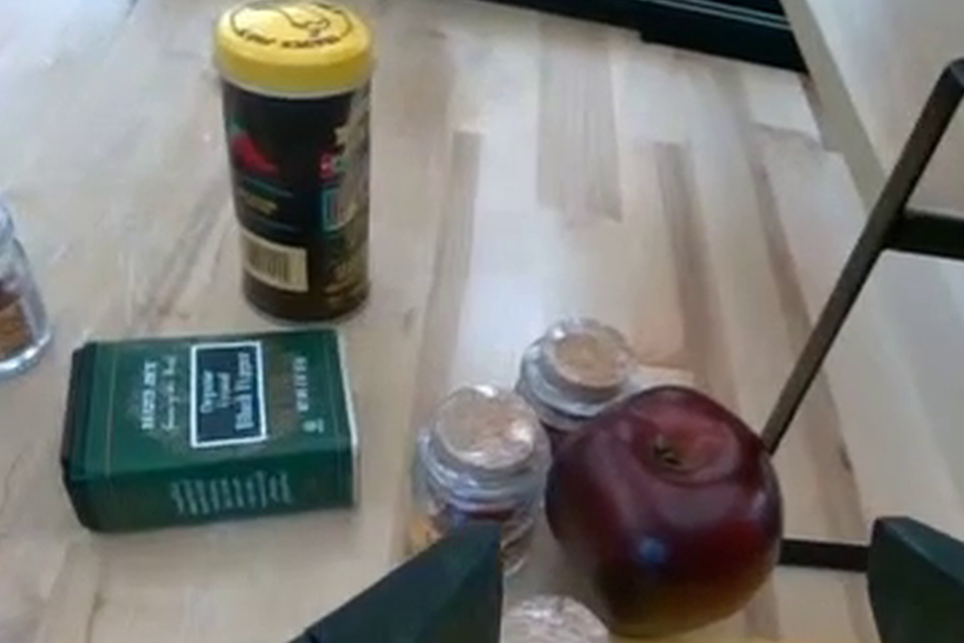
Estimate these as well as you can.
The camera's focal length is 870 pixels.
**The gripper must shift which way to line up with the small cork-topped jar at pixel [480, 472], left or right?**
left

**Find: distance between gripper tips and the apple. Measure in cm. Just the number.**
12.3

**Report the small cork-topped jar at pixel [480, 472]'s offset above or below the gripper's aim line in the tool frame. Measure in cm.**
down: 4.3

